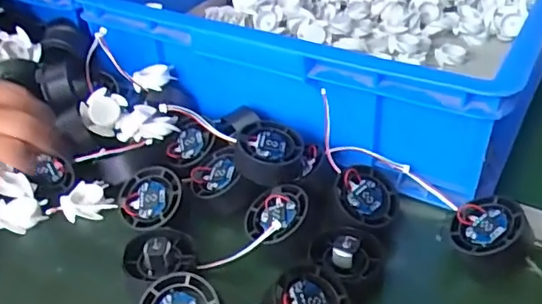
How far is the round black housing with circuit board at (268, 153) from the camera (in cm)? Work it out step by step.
Edge pixels: (234, 153), (304, 153)
Actual size ≈ 5.7 cm
Apparent size = 304 − 234 = 70 px
Focal length ≈ 570 px
Distance from the camera = focal length × actual size ÷ apparent size = 570 × 5.7 ÷ 70 = 46.4 cm
